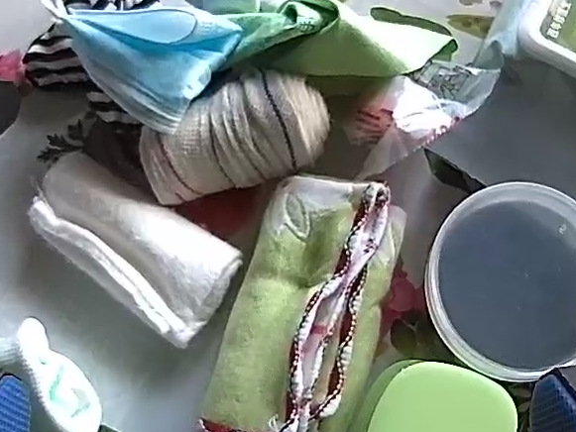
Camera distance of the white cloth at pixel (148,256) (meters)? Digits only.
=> 0.255
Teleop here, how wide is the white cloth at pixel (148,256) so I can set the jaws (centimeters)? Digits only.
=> 4.3
